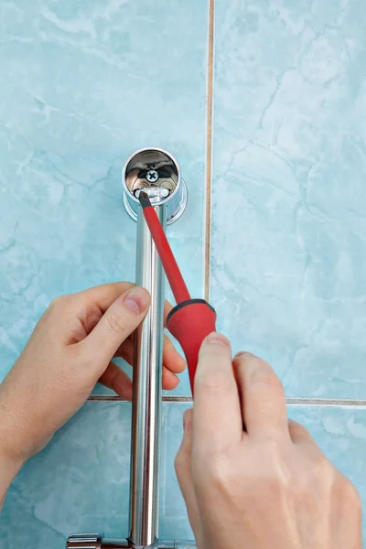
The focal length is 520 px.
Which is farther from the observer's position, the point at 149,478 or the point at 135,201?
the point at 135,201

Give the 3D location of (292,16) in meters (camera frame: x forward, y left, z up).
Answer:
(0.56, -0.12, 0.28)

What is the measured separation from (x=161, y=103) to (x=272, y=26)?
15 centimetres

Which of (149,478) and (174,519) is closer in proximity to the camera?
(149,478)

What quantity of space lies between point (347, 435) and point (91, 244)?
1.04 ft

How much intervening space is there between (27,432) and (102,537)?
106 mm

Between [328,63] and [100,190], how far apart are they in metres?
0.28

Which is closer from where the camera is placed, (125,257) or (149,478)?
(149,478)

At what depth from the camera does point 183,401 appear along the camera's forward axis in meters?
0.51

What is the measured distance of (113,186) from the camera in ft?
1.77

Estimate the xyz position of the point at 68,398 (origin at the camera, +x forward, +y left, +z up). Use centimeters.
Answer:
(43, 10, -10)

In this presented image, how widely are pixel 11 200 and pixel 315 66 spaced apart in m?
0.35

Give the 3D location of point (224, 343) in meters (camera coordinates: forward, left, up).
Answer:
(0.31, -0.02, -0.04)

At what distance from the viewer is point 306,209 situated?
1.75 feet

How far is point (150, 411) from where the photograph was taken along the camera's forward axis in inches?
16.0

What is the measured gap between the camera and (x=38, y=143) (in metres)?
0.55

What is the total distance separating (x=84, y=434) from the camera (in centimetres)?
50

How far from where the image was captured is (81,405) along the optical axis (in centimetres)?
47

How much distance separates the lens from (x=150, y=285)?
43 centimetres

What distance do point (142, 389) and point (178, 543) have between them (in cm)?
13

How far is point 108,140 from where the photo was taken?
54cm
